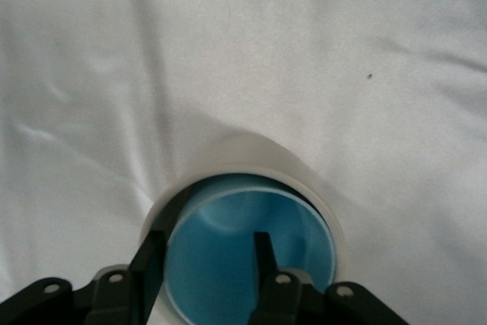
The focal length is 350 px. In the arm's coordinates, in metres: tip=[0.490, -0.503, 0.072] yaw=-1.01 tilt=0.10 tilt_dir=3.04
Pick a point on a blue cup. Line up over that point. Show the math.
Blue cup: at (235, 268)
Going straight down, the gripper lands at: (219, 210)
Error right in the picture ≈ 0.013 m
Error up in the picture ≈ -0.023 m
Picture right, in the arm's axes = (cos(yaw), sin(yaw)) = (cos(-1.01), sin(-1.01)) = (0.532, -0.847)
Picture up, in the arm's axes = (-sin(yaw), cos(yaw)) = (0.847, 0.532)
Move = error right · picture right + error up · picture up = 0.013 · (0.532, -0.847) + (-0.023) · (0.847, 0.532) = (-0.013, -0.023) m
Target = tip + move = (0.490, -0.503) + (-0.013, -0.023) = (0.477, -0.526) m
Distance to move = √((-0.013)² + (-0.023)²) = 0.026 m
Already lined up (within 0.02 m)? 0.026 ≥ 0.02, so no
